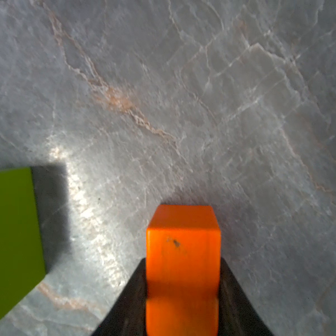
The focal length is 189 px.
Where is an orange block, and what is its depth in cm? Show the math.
Position in the image: (181, 241)
Edges: (145, 269), (220, 271)
Span in pixels = √((220 - 145)² + (271 - 269)²) = 75 px
Real span ≈ 3.0 cm
Distance from the camera = focal length · real span / span in pixels = 189 · 3.0 / 75 = 7.6 cm
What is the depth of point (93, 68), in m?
0.100
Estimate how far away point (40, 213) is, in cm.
10.7
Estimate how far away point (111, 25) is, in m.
0.097
